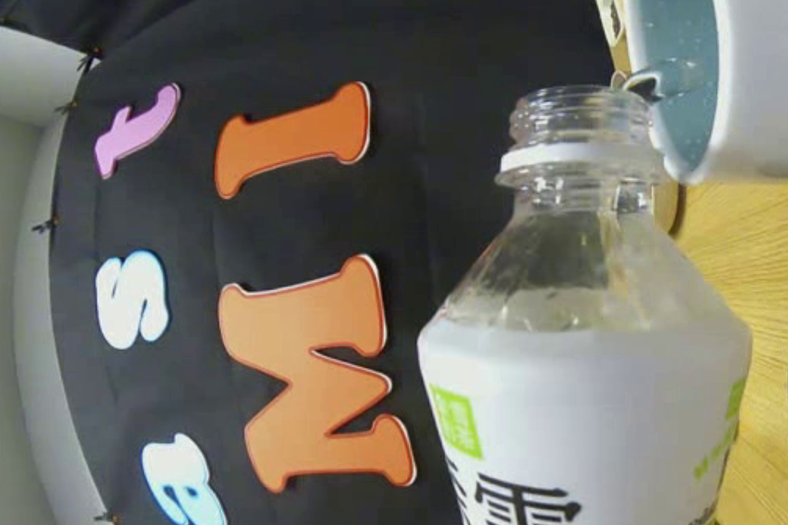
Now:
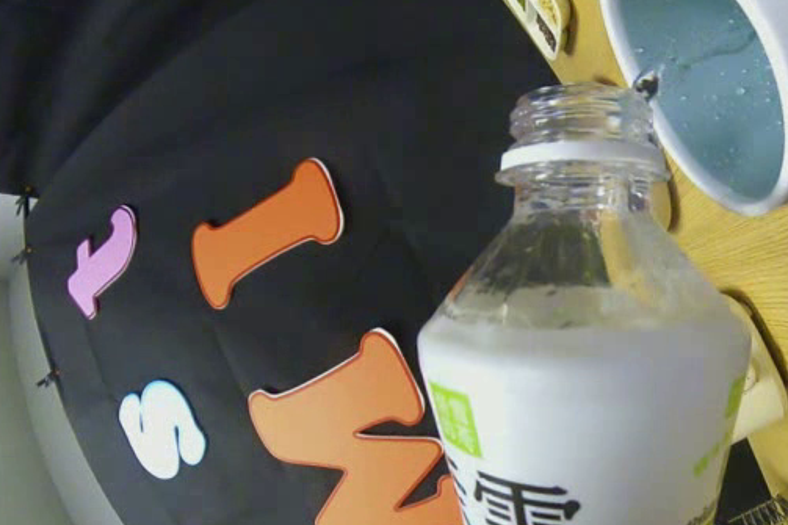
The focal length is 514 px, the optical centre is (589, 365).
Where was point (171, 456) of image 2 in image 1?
[131, 328]
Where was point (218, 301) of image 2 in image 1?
[226, 191]
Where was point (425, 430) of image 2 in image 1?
[380, 366]
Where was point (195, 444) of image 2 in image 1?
[157, 321]
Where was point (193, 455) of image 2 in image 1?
[152, 331]
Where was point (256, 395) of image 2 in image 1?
[230, 288]
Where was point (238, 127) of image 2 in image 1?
[306, 35]
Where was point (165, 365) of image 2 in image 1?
[156, 239]
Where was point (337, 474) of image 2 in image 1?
[281, 385]
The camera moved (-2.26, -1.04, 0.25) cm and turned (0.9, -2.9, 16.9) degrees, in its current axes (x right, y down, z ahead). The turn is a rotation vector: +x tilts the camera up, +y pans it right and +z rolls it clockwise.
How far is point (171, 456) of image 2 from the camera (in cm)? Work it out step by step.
In image 1: (131, 328)
Lens distortion: too large to triangulate
Depth by eye ≈ 71.2 cm
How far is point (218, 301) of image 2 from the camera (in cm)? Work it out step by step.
In image 1: (226, 191)
Lens distortion: too large to triangulate
Depth by eye ≈ 65.6 cm
